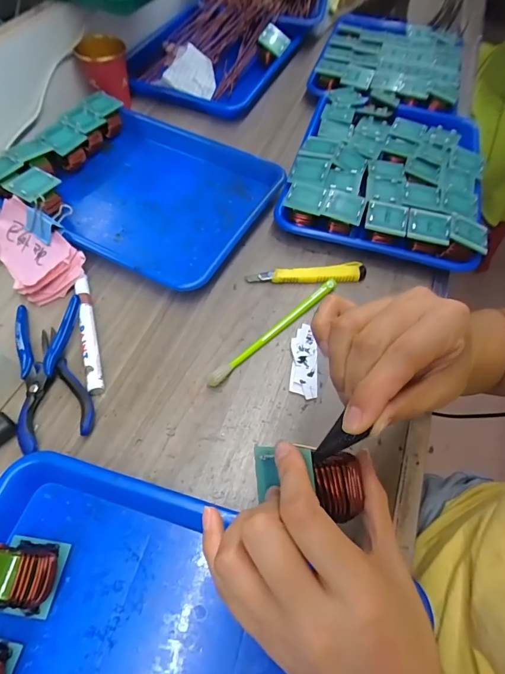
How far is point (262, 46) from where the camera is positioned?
72.5cm

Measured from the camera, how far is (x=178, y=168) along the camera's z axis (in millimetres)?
561

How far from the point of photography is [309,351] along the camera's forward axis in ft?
1.303

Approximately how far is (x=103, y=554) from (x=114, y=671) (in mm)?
72

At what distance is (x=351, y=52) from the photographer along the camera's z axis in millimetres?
673

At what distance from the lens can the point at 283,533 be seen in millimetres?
153

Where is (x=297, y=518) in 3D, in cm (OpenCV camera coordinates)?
(1.8, 7.2, 15.3)

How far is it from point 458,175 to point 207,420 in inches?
17.40

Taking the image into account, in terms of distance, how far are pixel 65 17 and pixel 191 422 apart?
0.639 m

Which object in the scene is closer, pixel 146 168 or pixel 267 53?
pixel 146 168

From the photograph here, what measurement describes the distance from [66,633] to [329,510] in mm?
222

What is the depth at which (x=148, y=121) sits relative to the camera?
0.576 meters

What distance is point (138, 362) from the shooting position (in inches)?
15.14

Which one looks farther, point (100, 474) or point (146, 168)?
point (146, 168)

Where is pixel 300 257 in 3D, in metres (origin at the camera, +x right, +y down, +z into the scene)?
(0.060, -0.099, 0.478)

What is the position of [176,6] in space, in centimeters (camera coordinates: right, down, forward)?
(-16.7, -72.4, 84.1)

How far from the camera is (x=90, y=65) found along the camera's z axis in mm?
572

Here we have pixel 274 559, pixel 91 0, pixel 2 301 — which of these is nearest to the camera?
pixel 274 559

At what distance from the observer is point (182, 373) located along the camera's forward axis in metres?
0.383

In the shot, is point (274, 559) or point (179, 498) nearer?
point (274, 559)

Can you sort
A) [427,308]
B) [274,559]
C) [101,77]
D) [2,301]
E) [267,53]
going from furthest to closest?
[267,53] → [101,77] → [2,301] → [427,308] → [274,559]

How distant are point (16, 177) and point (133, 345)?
259 mm

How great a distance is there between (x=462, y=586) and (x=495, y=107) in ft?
3.854
